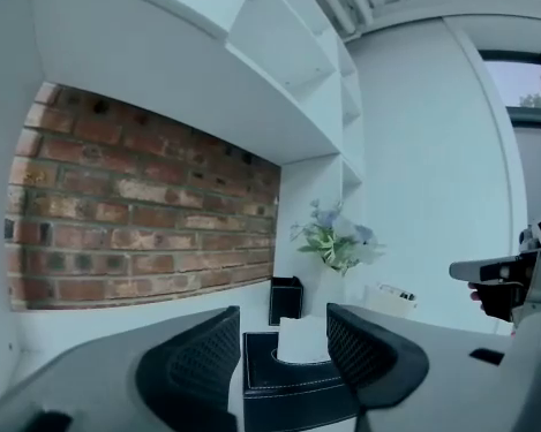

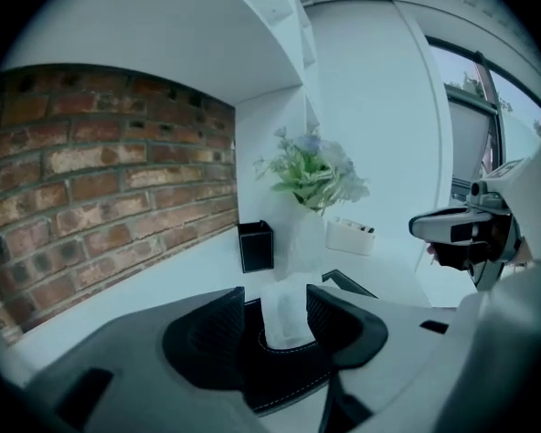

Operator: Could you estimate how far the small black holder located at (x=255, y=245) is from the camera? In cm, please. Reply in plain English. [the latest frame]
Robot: Looking through the camera, the small black holder located at (x=255, y=245) is about 34.8 centimeters away.
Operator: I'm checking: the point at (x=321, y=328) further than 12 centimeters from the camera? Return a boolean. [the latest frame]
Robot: false
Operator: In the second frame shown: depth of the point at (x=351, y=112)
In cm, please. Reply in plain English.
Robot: The point at (x=351, y=112) appears at a camera distance of 55.9 centimeters.
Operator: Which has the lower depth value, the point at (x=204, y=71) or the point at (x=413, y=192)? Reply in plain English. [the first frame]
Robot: Weighing the point at (x=204, y=71) against the point at (x=413, y=192) for camera distance, the nearer is the point at (x=204, y=71).
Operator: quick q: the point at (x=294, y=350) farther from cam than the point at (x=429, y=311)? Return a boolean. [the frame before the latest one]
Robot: false
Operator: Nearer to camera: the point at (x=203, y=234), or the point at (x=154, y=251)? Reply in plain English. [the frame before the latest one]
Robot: Out of the point at (x=203, y=234) and the point at (x=154, y=251), closest to the camera is the point at (x=154, y=251).
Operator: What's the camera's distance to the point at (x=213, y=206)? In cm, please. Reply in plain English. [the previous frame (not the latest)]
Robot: The distance from the camera to the point at (x=213, y=206) is 51.3 centimeters.
